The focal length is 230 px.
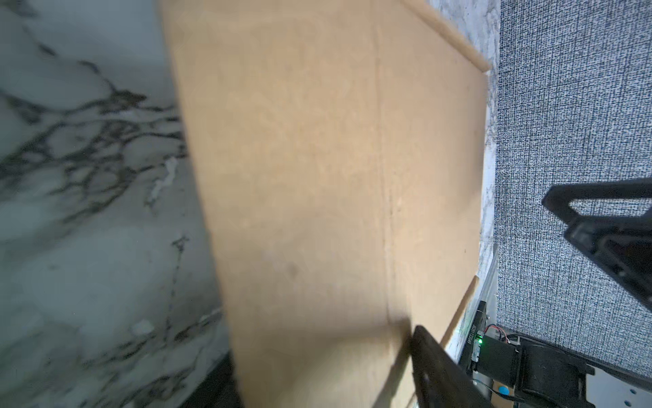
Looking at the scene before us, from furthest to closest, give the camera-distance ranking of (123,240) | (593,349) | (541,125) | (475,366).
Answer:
(593,349) → (541,125) → (475,366) → (123,240)

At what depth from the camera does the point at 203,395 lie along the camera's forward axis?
2.61 inches

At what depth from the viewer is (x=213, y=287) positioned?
3.19 inches

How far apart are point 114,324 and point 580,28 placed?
0.688 m

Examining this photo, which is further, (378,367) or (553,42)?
(553,42)

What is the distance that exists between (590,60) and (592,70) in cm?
1.8

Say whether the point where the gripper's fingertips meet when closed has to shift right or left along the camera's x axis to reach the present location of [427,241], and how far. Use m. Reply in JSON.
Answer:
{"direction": "right", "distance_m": 0.042}

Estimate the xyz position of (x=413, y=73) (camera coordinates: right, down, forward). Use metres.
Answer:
(0.028, -0.043, 0.079)

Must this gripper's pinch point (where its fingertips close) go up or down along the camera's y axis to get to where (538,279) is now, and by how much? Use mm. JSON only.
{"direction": "down", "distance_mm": 123}

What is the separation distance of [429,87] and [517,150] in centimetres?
57.9

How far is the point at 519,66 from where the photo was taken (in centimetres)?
46.9

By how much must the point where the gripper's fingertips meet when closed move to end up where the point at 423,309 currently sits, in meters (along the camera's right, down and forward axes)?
(0.041, -0.007, 0.009)

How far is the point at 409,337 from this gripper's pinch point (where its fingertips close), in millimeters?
32

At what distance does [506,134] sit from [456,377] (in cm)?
61.4

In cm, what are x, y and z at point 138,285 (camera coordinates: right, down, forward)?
(-5.6, 2.1, 6.6)

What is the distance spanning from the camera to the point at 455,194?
4.95 inches

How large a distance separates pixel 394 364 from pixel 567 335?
814mm

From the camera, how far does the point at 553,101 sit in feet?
1.500

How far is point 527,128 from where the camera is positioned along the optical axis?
49.7 centimetres

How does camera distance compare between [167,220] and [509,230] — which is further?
[509,230]

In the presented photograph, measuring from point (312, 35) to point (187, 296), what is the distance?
0.265 feet

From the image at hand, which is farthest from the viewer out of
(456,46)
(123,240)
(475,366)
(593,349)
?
(593,349)

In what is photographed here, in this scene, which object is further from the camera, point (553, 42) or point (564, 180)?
point (564, 180)

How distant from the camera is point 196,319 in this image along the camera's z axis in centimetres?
7.8

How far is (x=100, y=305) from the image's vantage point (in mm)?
60

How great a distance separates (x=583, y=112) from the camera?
43.8 centimetres

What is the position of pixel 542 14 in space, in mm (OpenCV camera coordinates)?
(390, -339, 426)
